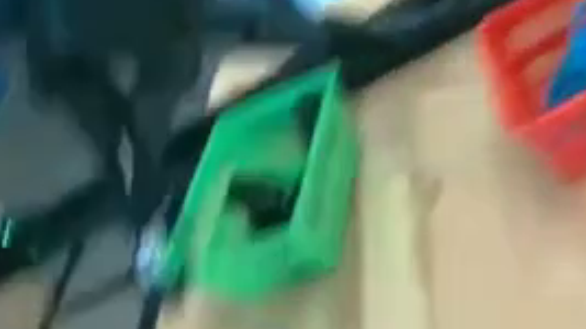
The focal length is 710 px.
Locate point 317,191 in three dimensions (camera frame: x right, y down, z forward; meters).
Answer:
(0.017, 0.018, 0.452)

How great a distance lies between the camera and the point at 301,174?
1.663ft

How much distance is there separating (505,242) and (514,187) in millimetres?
41

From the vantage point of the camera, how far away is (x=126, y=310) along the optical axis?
2.378 meters

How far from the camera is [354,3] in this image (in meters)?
0.679

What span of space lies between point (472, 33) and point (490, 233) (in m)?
0.203

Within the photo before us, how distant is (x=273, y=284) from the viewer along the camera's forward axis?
0.467m

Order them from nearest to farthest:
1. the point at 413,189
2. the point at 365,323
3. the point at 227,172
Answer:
the point at 365,323
the point at 413,189
the point at 227,172

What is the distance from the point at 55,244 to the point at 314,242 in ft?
1.312

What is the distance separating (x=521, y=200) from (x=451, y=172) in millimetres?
65

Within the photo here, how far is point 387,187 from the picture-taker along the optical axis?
0.480 metres

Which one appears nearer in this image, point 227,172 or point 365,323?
point 365,323

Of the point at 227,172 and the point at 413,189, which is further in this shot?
the point at 227,172

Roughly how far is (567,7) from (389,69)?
18.1 centimetres

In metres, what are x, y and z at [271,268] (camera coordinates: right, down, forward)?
(-0.013, 0.067, 0.454)

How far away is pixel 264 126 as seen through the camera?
0.551 m

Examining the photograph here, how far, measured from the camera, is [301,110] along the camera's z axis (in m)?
0.527

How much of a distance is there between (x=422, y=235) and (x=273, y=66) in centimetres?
32.1

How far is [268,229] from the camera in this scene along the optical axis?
0.485m

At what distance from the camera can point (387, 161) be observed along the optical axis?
50.0 cm

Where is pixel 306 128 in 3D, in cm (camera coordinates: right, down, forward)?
(1.2, -2.5, 52.4)

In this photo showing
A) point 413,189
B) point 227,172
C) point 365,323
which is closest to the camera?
point 365,323
